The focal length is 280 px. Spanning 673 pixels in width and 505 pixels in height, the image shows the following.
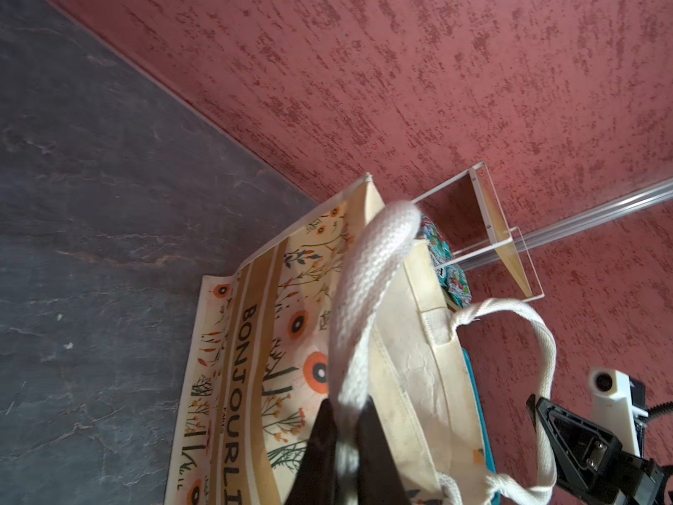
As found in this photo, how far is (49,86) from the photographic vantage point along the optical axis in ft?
1.184

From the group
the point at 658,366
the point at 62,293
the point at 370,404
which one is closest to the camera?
the point at 370,404

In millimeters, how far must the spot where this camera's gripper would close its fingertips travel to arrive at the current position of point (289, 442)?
178

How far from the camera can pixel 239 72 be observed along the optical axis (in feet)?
1.597

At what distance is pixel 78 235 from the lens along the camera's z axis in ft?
1.091

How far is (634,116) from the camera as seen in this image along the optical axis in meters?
0.538

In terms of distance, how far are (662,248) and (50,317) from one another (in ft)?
3.833

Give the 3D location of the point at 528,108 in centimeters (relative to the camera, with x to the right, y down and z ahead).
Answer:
(36.7, -25.6, 52.6)

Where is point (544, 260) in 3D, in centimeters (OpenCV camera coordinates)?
(63.7, 2.2, 84.5)

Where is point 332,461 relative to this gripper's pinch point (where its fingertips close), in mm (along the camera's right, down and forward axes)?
(-3, -2, -24)

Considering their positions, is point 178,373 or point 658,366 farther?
point 658,366

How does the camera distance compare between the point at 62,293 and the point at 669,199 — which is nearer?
the point at 62,293

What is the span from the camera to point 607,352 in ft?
2.224

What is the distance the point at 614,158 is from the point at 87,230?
0.988 m

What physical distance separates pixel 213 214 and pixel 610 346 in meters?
0.944

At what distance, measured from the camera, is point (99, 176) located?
369mm

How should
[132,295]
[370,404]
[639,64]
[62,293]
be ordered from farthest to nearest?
[639,64] > [132,295] > [62,293] > [370,404]

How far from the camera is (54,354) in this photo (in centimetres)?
28.7

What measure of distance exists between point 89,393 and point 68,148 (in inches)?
10.61

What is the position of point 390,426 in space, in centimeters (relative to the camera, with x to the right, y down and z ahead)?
(3.4, 10.2, 17.6)

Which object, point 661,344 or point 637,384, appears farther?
point 661,344

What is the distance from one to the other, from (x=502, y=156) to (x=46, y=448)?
0.812 meters

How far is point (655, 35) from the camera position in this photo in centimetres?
42.5

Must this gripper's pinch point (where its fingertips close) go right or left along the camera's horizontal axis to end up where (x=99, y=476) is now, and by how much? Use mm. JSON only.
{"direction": "left", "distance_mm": 231}

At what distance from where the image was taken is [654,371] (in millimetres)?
616

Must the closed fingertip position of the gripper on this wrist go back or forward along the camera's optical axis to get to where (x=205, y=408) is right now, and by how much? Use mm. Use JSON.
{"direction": "forward", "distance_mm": 259}

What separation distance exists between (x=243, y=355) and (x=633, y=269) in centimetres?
94.9
